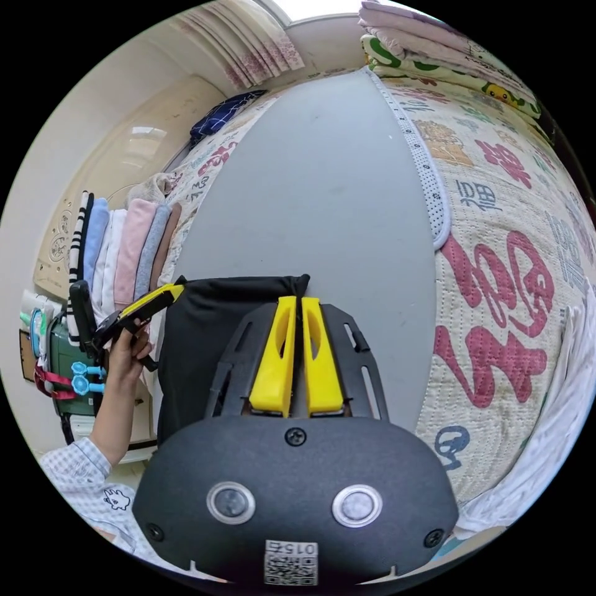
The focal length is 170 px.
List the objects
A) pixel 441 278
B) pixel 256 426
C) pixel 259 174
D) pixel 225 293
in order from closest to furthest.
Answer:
pixel 256 426, pixel 441 278, pixel 225 293, pixel 259 174

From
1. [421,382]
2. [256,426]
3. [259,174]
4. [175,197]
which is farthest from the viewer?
[175,197]

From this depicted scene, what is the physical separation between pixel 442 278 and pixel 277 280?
0.619ft

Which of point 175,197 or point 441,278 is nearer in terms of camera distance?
point 441,278

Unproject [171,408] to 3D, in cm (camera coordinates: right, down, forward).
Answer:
(-23.6, 19.5, 23.4)

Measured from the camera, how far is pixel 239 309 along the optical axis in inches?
8.34

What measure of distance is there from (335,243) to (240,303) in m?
0.138

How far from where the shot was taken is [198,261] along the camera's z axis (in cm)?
30.3

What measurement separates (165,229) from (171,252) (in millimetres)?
98

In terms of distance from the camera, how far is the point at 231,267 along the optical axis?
0.259 m

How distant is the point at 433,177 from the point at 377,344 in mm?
254

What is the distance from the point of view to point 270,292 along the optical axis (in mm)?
195

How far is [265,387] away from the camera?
6.5cm

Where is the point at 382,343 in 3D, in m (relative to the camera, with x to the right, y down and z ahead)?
(0.081, 0.040, 0.157)

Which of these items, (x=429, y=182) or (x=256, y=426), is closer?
(x=256, y=426)

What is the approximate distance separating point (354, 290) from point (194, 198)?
61.8 centimetres

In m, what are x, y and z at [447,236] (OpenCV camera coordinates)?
(0.181, -0.079, 0.158)

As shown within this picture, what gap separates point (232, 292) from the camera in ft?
0.695

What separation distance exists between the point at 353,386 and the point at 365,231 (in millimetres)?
181

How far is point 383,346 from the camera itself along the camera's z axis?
0.510 ft

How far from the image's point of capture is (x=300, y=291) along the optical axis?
0.190m

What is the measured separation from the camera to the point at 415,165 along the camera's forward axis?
0.182 m

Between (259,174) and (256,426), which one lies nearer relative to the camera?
(256,426)
